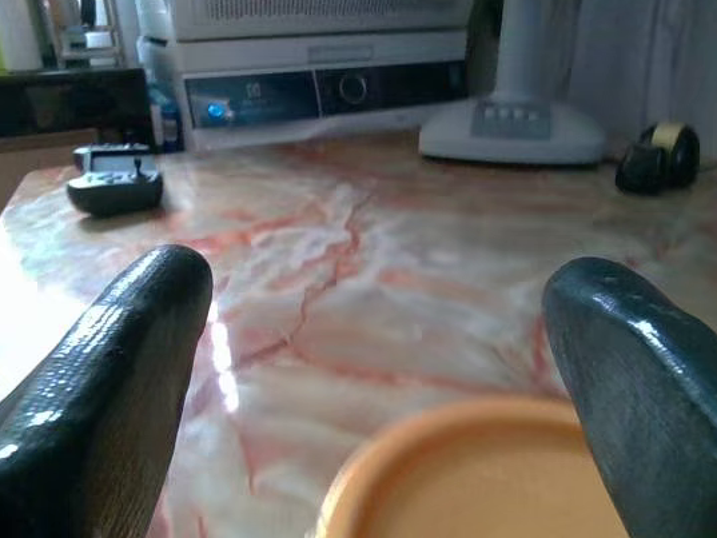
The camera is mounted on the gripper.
### Range to the spot at (x=395, y=96) (inches)?
40.3in

### Would the spot at (x=374, y=188) be farther from the viewpoint than the bowl at (x=484, y=506)? Return a boolean.
True

### i need the depth for the spot at (x=130, y=243)
(Unit: inches)
19.2in

